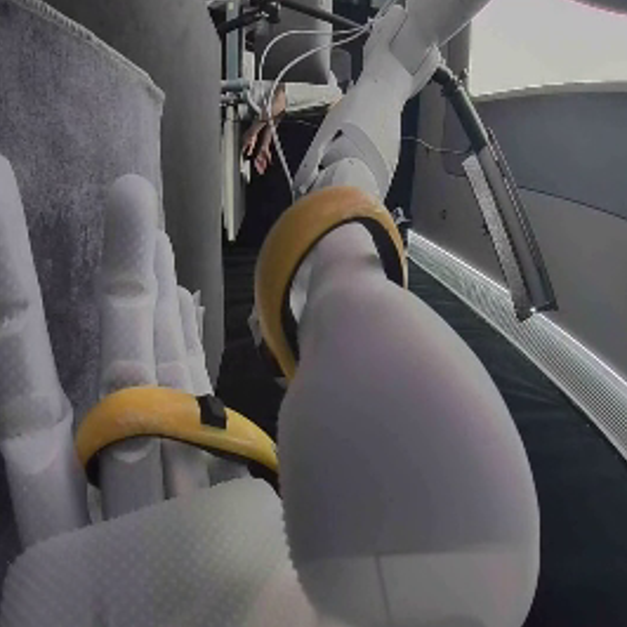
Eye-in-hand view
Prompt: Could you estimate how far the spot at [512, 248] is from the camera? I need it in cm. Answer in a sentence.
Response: In this image, the depth of the spot at [512, 248] is roughly 69.4 centimeters.

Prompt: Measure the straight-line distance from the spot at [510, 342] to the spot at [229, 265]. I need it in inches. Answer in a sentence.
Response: Going straight from the spot at [510, 342] to the spot at [229, 265] covers 74.3 inches.

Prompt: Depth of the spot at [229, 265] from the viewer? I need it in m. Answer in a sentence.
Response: The spot at [229, 265] sits 2.214 meters from the camera.

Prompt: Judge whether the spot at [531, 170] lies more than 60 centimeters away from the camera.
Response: yes

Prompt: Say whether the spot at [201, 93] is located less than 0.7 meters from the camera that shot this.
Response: yes

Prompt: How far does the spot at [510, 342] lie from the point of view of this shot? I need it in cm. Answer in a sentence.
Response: The camera is separated from the spot at [510, 342] by 171.6 centimeters.

